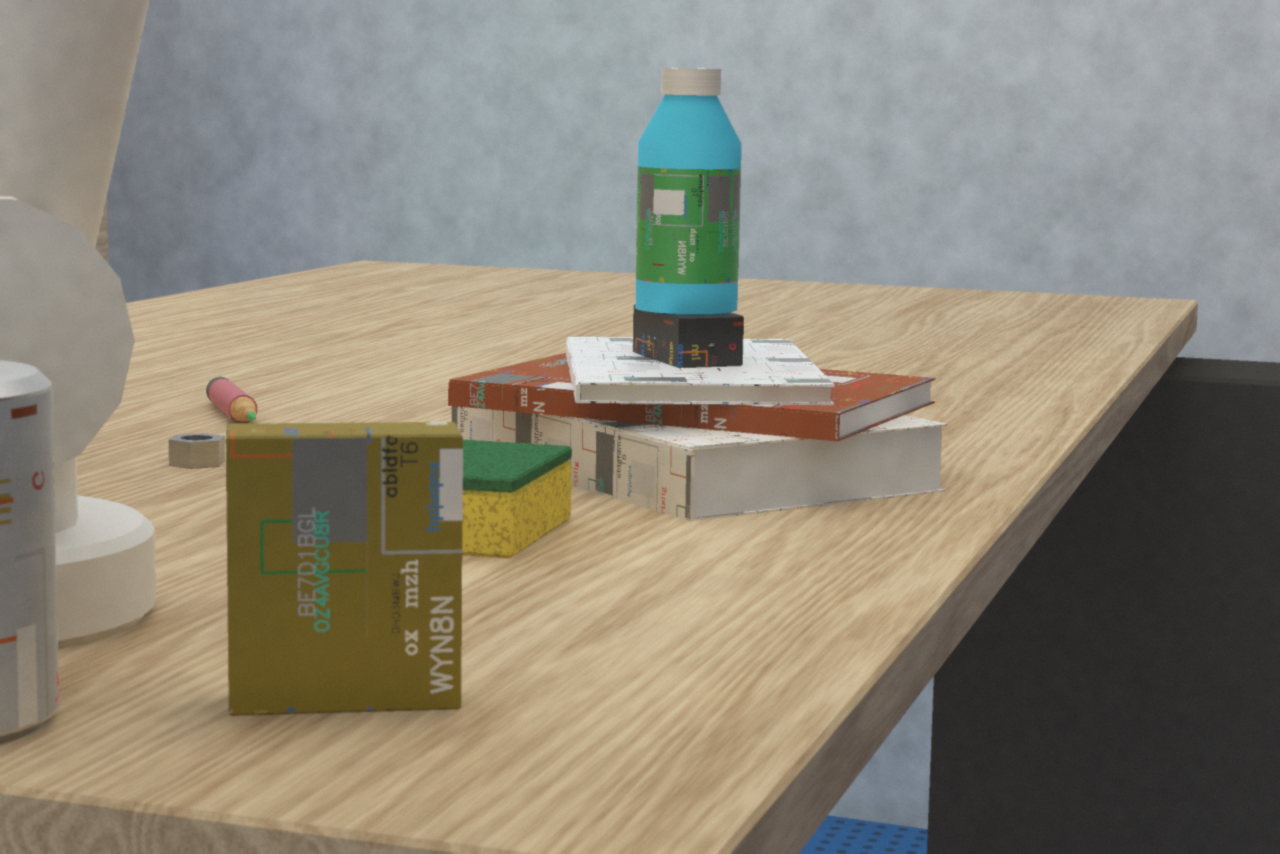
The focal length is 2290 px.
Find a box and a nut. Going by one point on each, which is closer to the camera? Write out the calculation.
Box: at (344, 567), depth ≈ 72.3 cm
Nut: at (196, 450), depth ≈ 115.5 cm
Depths: 72.3 < 115.5
Closer: box
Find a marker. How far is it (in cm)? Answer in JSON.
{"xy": [232, 400], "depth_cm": 129.5}
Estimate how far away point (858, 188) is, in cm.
328.5
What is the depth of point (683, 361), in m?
1.134
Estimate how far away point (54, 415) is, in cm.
79.4
